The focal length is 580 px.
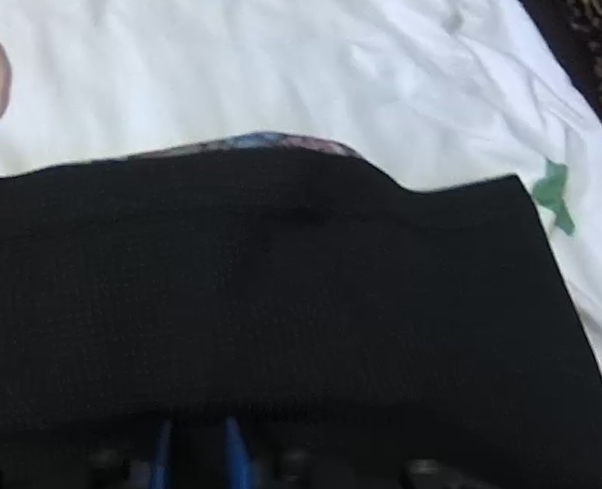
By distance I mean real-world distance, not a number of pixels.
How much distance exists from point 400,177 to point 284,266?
109mm

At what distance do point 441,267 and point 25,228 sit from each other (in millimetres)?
146

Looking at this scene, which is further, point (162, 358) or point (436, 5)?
point (436, 5)

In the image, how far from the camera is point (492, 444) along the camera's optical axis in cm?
18.1

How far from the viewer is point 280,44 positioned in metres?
0.278

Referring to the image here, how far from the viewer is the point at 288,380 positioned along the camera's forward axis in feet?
0.529

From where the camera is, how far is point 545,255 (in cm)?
24.4

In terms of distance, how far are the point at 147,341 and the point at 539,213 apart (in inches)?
7.51

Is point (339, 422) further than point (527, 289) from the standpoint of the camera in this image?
No

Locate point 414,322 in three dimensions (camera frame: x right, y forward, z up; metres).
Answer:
(0.039, 0.190, -0.026)

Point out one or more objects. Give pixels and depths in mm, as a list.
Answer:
- bear-print sheet (121, 1): 260 mm
- black ribbed-knit garment (152, 305): 157 mm

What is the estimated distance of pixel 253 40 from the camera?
10.78 inches

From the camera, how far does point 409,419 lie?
172 millimetres

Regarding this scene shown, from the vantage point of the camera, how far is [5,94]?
0.703 ft

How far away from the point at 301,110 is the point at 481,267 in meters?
0.108

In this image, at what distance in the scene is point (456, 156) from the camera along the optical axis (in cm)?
28.1

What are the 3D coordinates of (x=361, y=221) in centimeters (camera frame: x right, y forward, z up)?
(2.1, 19.5, 0.8)

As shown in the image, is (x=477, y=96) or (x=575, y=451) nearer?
(x=575, y=451)
